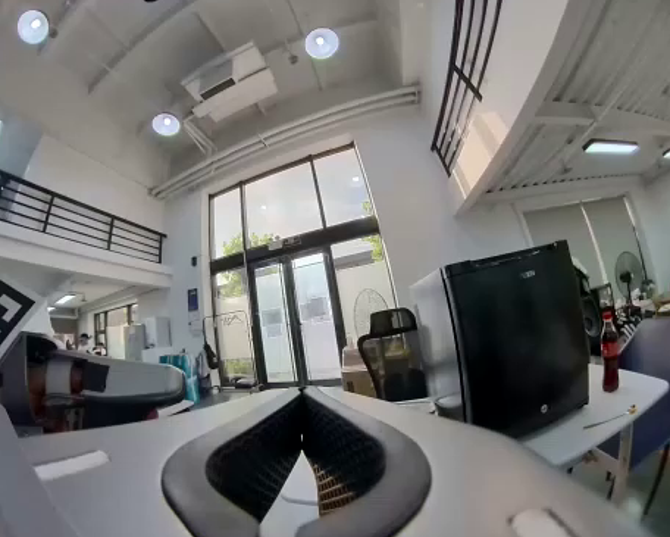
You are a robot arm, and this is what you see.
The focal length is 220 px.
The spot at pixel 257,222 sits 4.25 m from the camera.
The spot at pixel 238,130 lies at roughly 4.19 m from the camera.
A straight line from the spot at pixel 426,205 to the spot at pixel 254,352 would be 3.84 m long.
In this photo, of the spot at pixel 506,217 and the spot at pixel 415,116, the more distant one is the spot at pixel 415,116.
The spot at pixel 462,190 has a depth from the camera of 2.66 m.
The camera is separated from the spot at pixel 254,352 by 3.71 m.
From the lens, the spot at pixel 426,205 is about 3.33 m away.
